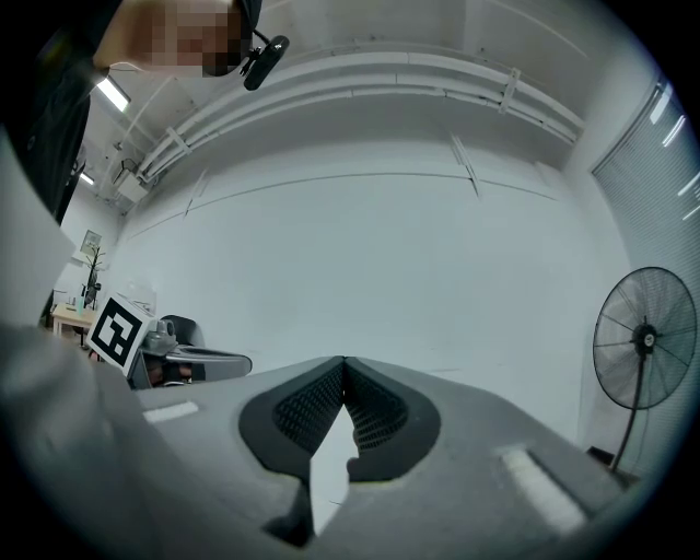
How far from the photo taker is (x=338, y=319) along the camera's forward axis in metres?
0.723

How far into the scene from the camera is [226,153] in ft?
4.898

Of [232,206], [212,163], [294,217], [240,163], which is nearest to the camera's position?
[294,217]

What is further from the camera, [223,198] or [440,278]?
[223,198]

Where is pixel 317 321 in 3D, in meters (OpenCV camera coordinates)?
(-0.121, 0.204, 0.737)

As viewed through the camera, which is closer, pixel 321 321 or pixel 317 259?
pixel 321 321

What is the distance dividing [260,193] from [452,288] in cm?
136.0

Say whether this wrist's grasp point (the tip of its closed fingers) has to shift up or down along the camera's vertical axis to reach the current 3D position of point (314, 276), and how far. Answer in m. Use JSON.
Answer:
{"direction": "up", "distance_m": 0.055}

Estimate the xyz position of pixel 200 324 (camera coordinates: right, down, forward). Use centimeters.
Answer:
(-93.0, 31.0, 85.1)

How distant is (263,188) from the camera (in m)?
1.090

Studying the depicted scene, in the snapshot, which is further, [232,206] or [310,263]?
[232,206]

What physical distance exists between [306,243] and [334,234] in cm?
15.5

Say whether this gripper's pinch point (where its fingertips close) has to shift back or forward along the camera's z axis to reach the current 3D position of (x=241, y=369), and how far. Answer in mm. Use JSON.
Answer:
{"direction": "forward", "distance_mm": 57}

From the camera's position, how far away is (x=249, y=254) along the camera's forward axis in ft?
3.020

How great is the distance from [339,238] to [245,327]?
69.0 cm

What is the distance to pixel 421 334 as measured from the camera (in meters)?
0.645

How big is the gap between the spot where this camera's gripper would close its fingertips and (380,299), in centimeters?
63.7

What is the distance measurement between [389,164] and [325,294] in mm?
931

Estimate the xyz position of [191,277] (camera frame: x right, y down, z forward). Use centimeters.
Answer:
(-113.9, 0.6, 97.9)

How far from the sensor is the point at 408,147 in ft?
3.268

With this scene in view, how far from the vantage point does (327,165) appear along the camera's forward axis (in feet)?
3.407

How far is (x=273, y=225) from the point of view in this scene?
95.0 cm

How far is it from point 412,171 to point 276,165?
1.057 meters

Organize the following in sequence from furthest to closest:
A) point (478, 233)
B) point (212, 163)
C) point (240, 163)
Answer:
point (212, 163)
point (240, 163)
point (478, 233)

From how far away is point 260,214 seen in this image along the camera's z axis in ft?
3.289

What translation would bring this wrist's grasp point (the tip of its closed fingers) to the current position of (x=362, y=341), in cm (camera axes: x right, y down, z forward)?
(8.6, 22.7, 57.2)

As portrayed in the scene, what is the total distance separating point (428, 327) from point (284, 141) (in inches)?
74.40
